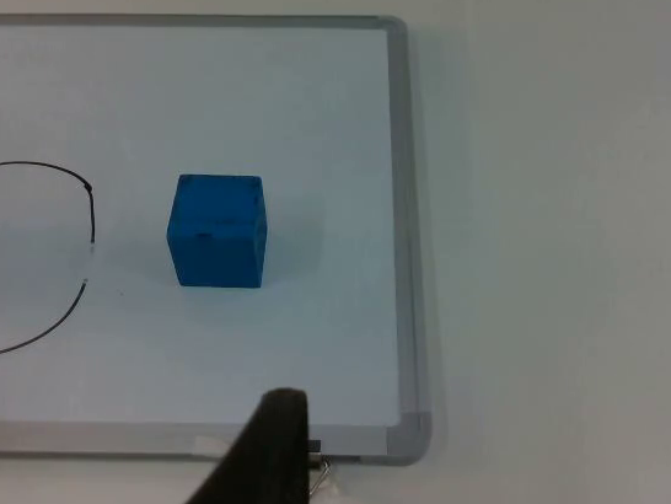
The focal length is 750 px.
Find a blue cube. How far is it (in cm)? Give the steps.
Location: (216, 231)
Endpoints: (215, 285), (218, 176)
Apparent span = √((218 − 215)² + (285 − 176)²) = 109 px
True span ≈ 6.6 cm
Distance = focal length × true span / apparent span = 750 × 6.6 / 109 = 45.4 cm
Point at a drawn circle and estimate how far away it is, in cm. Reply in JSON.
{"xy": [20, 215], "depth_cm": 50.0}
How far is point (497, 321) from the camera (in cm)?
44.6
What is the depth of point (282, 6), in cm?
66.1
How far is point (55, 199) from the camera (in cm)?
50.8
